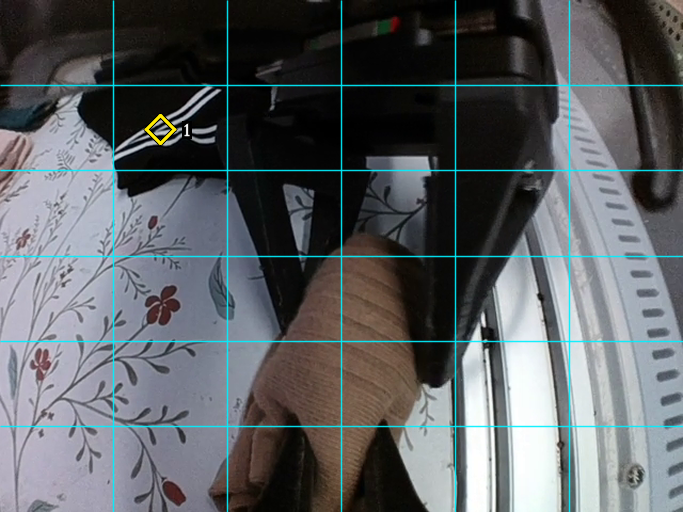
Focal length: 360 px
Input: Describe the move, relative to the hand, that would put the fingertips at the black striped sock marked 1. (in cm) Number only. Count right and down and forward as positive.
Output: [-10.7, -7.0, 14.1]
